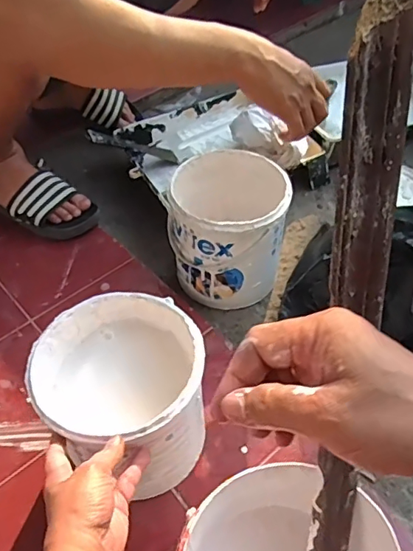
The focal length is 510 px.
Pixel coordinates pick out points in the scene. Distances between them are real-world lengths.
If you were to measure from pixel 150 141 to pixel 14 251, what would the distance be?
0.380m

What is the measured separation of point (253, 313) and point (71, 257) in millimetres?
318

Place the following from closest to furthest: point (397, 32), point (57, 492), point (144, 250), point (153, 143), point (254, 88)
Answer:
point (397, 32) → point (57, 492) → point (254, 88) → point (144, 250) → point (153, 143)

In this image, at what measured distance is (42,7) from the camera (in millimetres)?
506

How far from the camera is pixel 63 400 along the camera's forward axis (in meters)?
0.572

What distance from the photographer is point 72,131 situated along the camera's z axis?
3.658 ft

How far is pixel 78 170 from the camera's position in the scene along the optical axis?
3.496 ft

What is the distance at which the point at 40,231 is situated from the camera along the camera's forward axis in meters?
0.881

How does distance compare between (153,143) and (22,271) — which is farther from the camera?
(153,143)

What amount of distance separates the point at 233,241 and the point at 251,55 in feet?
0.792

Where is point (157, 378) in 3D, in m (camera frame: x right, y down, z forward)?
(-0.058, 0.121, 0.594)

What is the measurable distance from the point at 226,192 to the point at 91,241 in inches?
9.67

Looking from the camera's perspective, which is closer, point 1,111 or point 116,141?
point 1,111

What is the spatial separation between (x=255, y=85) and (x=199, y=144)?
0.475m

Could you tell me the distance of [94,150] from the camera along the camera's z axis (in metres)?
1.081

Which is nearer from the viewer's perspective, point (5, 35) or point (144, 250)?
point (5, 35)

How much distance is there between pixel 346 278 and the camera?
337 mm

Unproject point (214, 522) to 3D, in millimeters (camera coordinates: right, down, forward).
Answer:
(8, 255, 513)

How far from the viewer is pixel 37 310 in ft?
2.613

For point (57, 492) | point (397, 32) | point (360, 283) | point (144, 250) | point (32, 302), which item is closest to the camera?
point (397, 32)

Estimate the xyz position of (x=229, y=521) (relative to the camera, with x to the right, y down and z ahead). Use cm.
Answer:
(2.4, 25.7, 51.8)

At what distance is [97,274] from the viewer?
0.840 meters

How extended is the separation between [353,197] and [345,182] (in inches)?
0.46
